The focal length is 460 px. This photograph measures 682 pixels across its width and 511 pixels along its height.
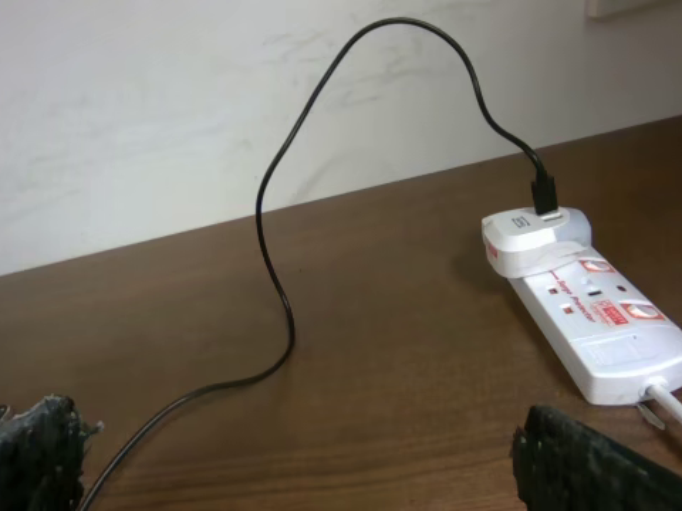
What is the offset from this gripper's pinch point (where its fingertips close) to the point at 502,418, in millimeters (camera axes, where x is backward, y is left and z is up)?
(-187, -103, -62)

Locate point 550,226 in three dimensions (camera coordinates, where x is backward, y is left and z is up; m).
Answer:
(-0.340, -0.148, 0.021)

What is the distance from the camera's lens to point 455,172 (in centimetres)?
60.7

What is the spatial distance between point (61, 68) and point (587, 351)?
599 millimetres

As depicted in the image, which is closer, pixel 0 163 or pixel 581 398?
pixel 581 398

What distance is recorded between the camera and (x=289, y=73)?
1.788 ft

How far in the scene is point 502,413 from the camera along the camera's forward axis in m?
0.28

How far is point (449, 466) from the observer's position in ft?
0.86

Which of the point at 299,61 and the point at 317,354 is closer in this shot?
the point at 317,354

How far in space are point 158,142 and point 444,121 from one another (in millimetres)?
363

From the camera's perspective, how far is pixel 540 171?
34.4 centimetres

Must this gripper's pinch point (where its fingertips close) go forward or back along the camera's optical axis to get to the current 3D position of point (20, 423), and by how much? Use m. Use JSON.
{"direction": "back", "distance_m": 0.021}

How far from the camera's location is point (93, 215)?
61.0cm

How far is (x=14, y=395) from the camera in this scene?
0.39 m

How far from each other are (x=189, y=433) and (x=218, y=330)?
4.58 inches

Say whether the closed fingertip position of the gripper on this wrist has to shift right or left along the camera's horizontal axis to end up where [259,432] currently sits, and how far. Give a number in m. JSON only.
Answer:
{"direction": "left", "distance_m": 0.047}

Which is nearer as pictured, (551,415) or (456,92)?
(551,415)

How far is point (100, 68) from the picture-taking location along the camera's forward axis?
0.52m

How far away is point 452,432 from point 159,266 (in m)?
0.41

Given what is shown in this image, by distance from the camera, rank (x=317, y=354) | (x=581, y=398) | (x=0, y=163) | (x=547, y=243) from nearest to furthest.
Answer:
(x=581, y=398) → (x=547, y=243) → (x=317, y=354) → (x=0, y=163)

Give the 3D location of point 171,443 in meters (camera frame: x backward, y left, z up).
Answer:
(-0.313, 0.119, -0.132)

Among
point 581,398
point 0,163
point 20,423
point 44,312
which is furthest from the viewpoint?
point 0,163

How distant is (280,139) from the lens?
1.911 feet

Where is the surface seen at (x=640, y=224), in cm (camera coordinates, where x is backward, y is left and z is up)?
(-42.2, -26.1, 2.7)

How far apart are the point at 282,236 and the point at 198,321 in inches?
6.38

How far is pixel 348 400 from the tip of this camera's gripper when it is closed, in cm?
23.0

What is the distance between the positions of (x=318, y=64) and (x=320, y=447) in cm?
43.1
